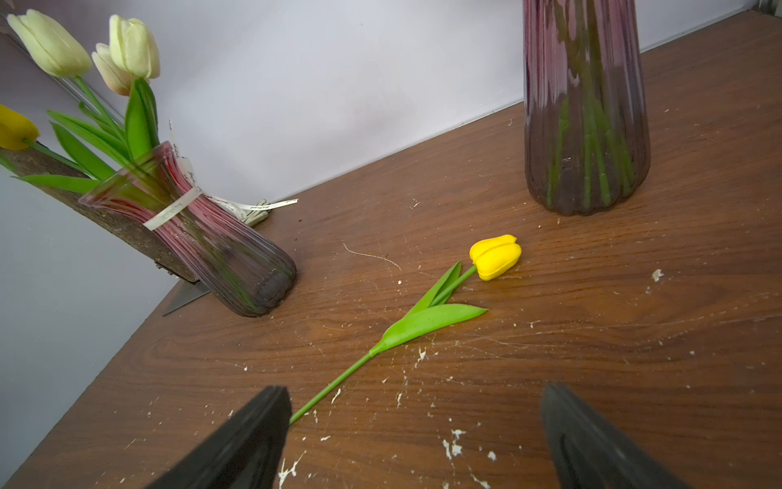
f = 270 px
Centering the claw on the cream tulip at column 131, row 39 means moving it 0.255 m left and 0.134 m up.
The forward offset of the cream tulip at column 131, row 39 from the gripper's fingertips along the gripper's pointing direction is 0.243 m.
